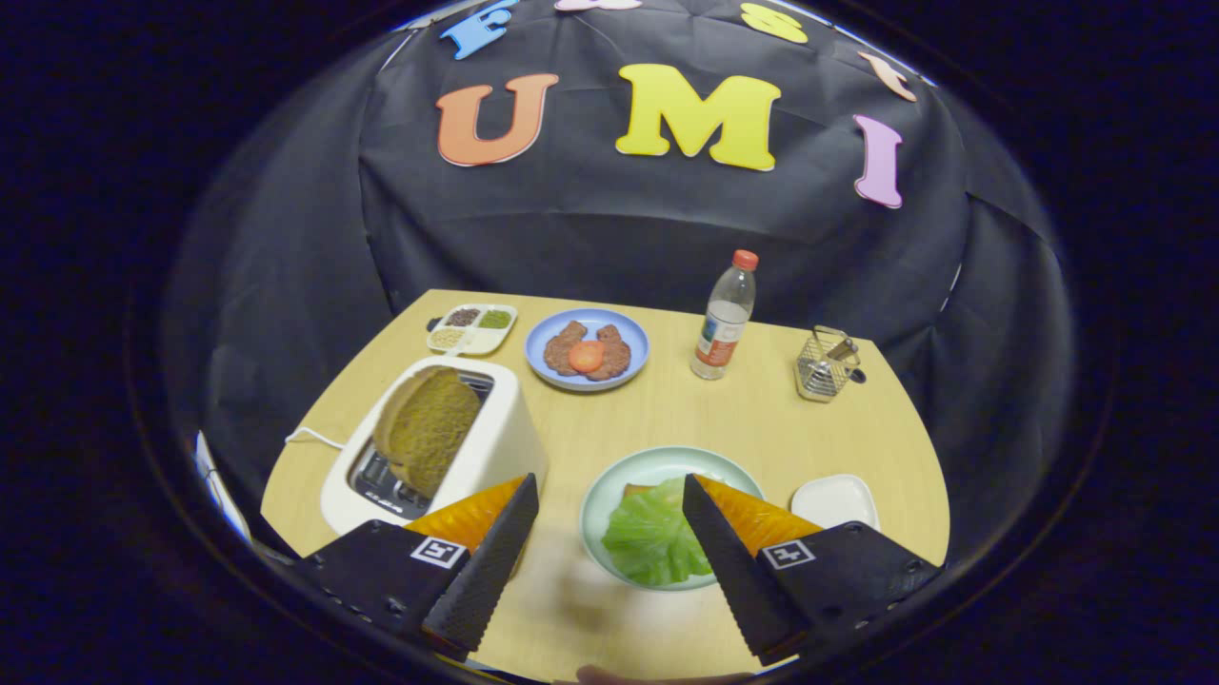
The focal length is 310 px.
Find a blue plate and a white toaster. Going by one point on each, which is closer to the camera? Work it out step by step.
Blue plate: pixel (594, 317), depth ≈ 58.7 cm
White toaster: pixel (501, 453), depth ≈ 19.9 cm
Comparison: 19.9 < 58.7
Closer: white toaster
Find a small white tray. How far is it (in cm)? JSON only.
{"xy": [480, 341], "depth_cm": 50.7}
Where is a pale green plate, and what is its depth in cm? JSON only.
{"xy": [653, 464], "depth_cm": 33.8}
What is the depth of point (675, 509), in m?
0.273
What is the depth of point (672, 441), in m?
0.387
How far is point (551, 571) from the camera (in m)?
0.223
